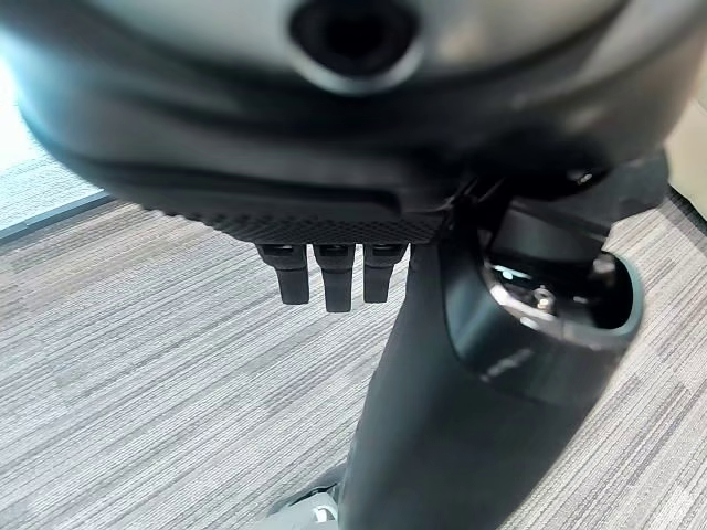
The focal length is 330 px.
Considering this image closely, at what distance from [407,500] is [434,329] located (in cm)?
6.5

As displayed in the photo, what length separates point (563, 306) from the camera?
65mm

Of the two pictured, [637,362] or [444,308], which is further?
[637,362]

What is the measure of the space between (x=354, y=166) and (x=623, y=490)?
873 mm

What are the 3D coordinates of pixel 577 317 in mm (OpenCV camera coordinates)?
(40, 7, 64)

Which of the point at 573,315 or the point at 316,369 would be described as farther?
the point at 316,369

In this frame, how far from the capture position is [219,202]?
0.062 m

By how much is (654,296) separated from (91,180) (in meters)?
1.137

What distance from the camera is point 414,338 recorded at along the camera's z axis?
3.23 inches

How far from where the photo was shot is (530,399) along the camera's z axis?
65mm

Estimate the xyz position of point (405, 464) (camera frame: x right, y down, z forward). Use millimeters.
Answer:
(10, 53, 96)

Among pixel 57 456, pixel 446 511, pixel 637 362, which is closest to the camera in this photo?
pixel 446 511

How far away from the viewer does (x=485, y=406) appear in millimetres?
70

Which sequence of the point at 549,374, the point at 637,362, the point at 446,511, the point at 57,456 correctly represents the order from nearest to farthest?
the point at 549,374
the point at 446,511
the point at 57,456
the point at 637,362

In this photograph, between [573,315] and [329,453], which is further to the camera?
[329,453]

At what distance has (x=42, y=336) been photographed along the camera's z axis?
57.2cm

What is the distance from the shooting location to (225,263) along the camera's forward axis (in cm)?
67.4

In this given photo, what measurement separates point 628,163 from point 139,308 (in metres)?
0.722

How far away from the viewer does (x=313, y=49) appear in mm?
42

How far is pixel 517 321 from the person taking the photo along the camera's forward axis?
2.39 inches

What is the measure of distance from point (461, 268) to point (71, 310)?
756mm

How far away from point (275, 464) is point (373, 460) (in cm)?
53.6

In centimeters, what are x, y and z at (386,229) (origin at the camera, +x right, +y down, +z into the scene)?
(0.4, -1.1, 7.7)
